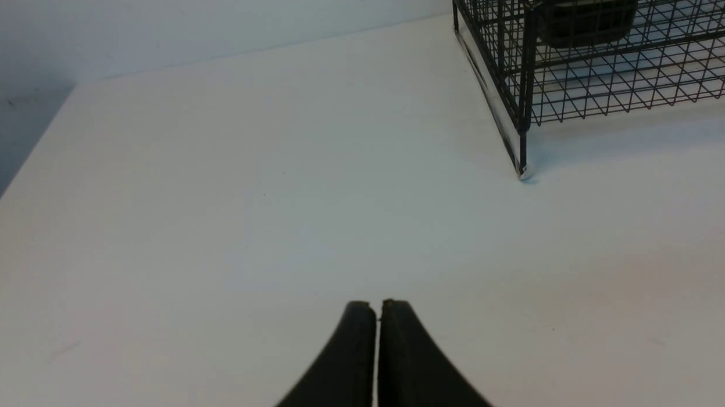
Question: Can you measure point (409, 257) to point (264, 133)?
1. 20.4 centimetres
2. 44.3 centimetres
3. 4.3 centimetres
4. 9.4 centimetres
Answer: 1

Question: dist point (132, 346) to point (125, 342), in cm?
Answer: 0.7 centimetres

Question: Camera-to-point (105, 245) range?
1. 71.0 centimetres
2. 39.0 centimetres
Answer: 2

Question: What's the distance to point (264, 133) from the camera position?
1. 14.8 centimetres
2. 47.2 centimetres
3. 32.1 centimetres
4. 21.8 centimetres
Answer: 2

